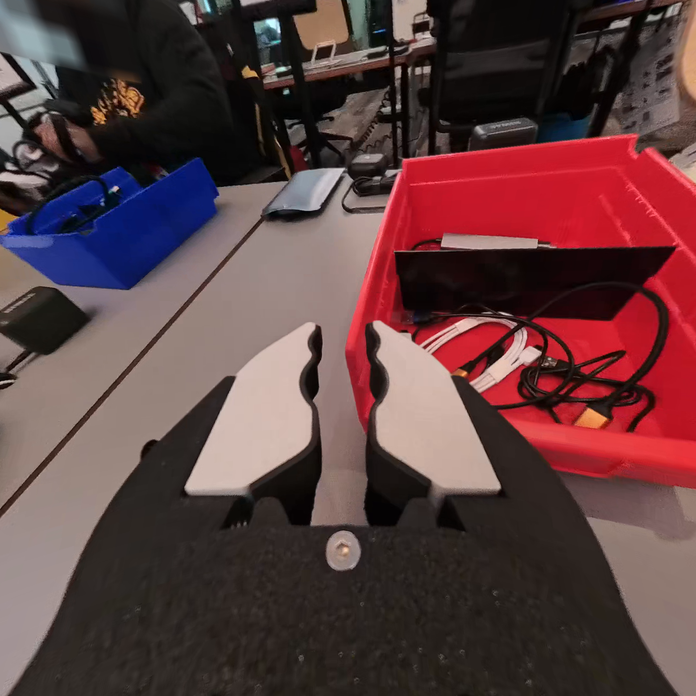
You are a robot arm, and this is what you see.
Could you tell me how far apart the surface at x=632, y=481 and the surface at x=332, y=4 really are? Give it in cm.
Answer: about 276.5 centimeters
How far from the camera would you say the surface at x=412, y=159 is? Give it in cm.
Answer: about 32.1 centimeters
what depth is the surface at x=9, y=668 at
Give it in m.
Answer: about 0.175 meters
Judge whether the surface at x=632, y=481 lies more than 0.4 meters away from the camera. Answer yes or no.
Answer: no
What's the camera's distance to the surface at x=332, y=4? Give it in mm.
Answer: about 1814 millimeters
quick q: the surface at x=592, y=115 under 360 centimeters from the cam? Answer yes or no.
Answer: yes
